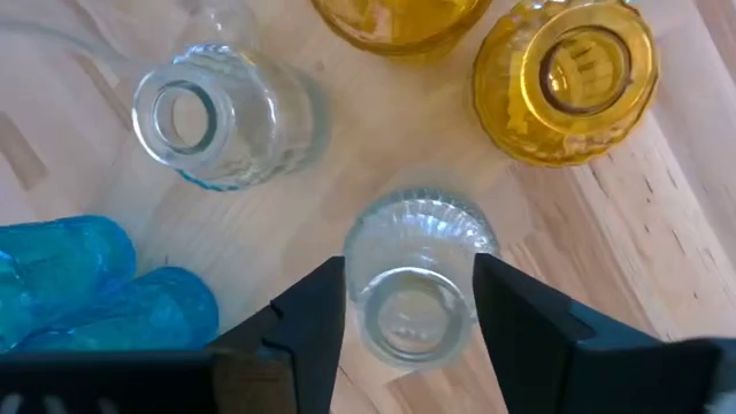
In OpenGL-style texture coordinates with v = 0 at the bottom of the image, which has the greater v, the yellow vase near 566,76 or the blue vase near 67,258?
the yellow vase

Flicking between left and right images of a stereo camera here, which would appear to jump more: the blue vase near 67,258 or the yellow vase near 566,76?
the yellow vase

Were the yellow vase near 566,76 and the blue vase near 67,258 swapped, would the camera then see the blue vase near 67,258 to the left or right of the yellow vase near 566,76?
right

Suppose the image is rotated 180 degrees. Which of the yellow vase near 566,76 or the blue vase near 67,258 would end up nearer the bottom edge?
the yellow vase

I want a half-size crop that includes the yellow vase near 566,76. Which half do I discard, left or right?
left

